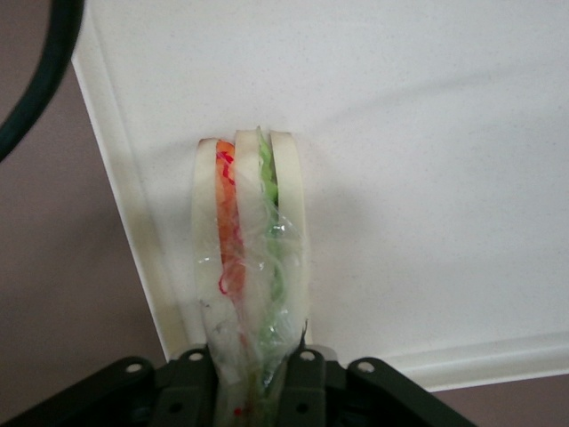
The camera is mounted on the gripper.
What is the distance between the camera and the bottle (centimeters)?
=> Not in view
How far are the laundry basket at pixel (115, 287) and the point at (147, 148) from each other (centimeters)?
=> No laundry basket in view
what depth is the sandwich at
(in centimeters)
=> 13.2 cm
